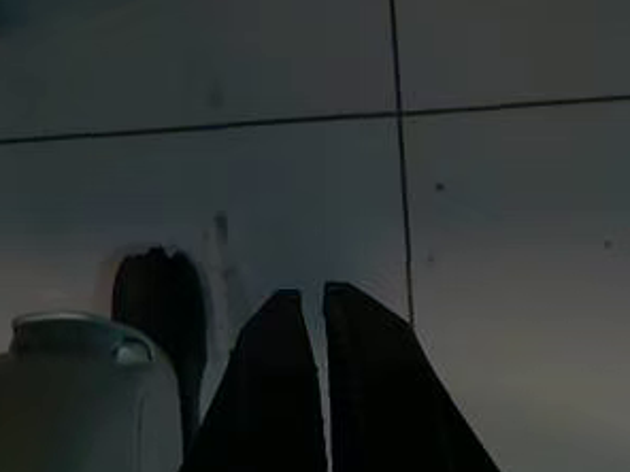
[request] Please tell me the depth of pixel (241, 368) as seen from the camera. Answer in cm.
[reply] 8.6 cm
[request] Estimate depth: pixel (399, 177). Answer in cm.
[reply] 66.0 cm
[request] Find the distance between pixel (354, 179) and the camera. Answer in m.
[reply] 0.659 m
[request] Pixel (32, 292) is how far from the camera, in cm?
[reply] 65.3 cm
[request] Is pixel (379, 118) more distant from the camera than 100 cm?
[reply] no
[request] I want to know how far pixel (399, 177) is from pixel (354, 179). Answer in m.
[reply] 0.034 m
